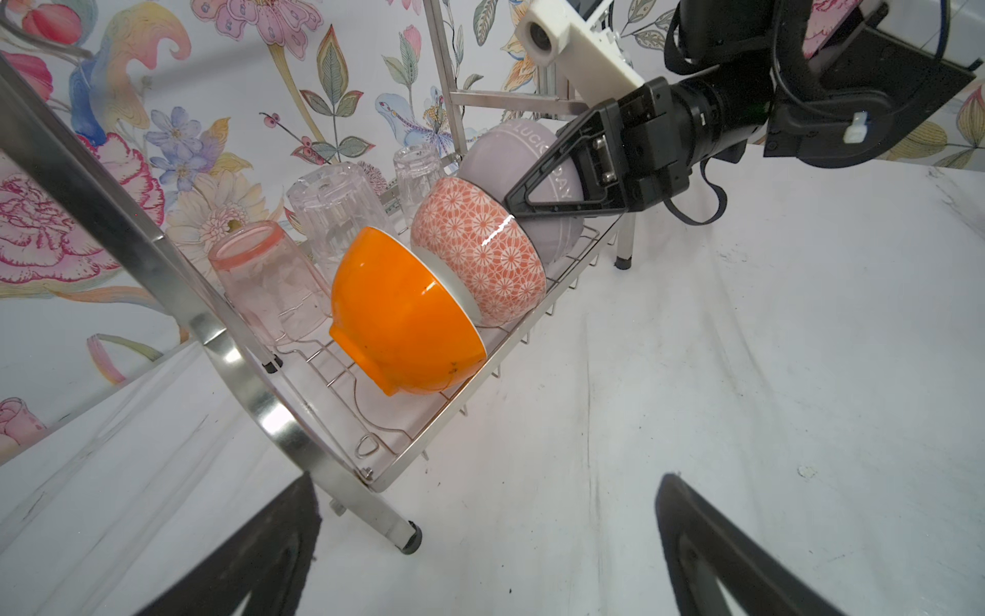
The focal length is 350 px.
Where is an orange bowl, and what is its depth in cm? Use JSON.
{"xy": [405, 332], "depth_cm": 18.8}
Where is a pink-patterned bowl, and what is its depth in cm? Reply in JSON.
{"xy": [463, 225], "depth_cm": 21.6}
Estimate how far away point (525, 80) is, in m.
0.725
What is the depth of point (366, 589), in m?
0.215
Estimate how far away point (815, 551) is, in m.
0.191
